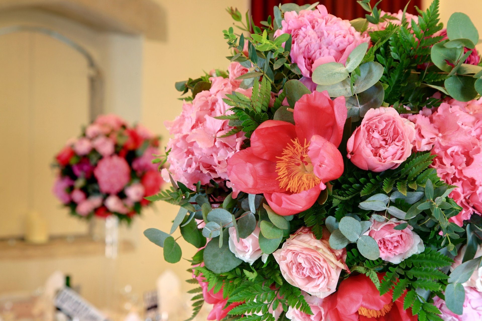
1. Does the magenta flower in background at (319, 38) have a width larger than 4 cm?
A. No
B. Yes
B
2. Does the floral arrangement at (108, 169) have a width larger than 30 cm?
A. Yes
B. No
A
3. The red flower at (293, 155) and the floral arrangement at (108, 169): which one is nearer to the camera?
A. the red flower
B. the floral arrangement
A
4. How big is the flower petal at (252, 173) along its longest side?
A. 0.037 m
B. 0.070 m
B
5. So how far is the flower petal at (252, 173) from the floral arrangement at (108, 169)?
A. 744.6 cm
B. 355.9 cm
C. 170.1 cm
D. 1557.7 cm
C
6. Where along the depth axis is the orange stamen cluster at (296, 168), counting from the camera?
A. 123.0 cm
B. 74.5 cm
B
